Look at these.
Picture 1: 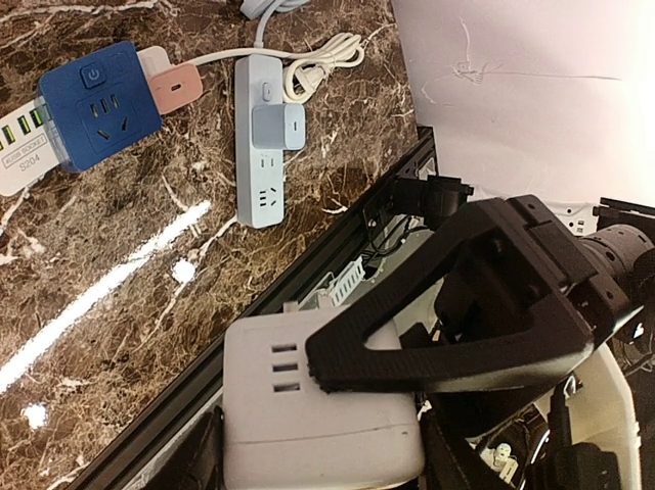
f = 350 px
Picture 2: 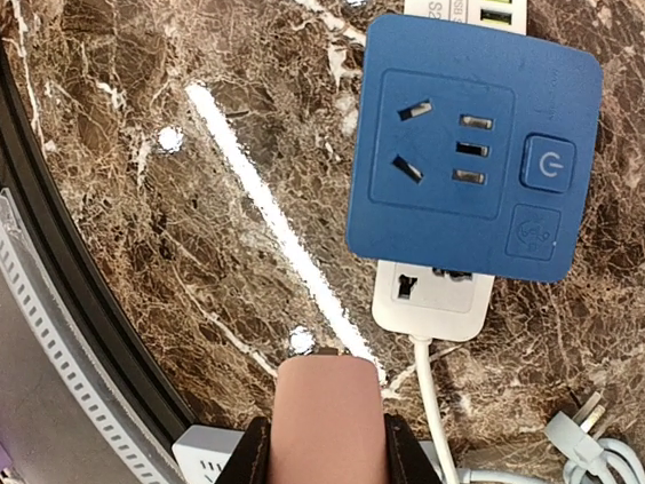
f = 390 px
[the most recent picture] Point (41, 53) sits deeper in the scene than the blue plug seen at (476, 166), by 13 cm.
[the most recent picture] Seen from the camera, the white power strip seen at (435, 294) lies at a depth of 16 cm.
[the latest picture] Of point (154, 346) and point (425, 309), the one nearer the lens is point (425, 309).
